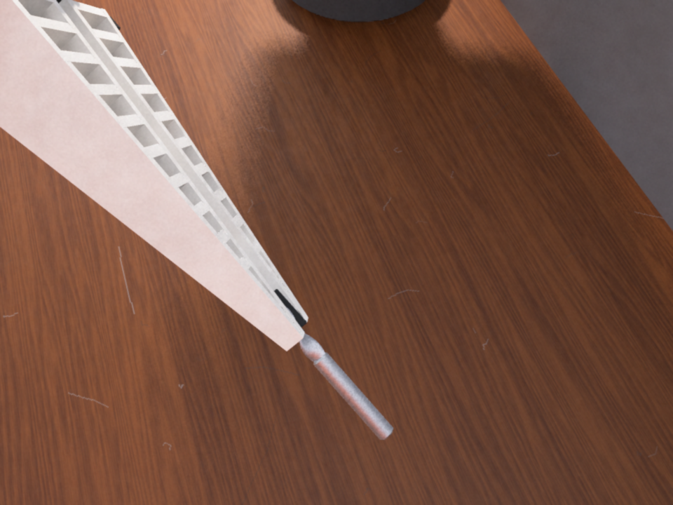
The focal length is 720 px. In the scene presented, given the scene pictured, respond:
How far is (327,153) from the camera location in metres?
0.497

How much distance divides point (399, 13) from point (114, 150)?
0.435 meters

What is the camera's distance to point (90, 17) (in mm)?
218

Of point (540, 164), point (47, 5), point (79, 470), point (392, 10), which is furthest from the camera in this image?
point (392, 10)

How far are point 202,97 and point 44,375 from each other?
0.229m

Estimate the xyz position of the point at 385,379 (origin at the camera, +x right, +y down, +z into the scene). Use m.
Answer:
(0.028, 0.072, 0.406)

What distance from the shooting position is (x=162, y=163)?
0.651 ft

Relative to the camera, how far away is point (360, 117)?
0.515 m

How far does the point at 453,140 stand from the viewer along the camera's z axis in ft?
1.650

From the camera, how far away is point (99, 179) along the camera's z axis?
0.598ft

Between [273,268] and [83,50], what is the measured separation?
83 millimetres

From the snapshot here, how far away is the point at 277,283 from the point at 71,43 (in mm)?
88

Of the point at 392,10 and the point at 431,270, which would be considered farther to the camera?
the point at 392,10

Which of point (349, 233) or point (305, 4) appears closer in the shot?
point (349, 233)

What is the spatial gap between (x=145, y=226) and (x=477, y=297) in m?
0.283

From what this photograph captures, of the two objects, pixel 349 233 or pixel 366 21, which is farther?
pixel 366 21

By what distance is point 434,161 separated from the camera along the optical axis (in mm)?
493

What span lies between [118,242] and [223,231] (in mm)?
278

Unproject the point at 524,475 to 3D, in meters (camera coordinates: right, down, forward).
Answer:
(0.099, 0.117, 0.376)

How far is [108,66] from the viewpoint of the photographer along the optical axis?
206 mm

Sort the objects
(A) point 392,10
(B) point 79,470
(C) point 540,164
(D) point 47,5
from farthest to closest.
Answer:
(A) point 392,10
(C) point 540,164
(B) point 79,470
(D) point 47,5

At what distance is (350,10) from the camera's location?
1.829 feet

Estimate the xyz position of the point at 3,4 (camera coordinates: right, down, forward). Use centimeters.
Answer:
(-7.6, -5.7, 16.4)
